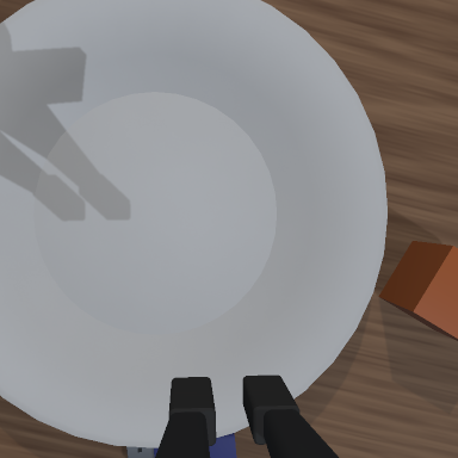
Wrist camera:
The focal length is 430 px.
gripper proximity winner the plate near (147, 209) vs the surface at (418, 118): The plate near (147, 209).
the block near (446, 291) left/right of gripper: Right.
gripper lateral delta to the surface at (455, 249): Right: 3.7 inches.
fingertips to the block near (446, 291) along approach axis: 2.2 inches.
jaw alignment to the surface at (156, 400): Left: 0.9 inches / down: 1.3 inches.
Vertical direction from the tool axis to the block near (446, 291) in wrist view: Up.
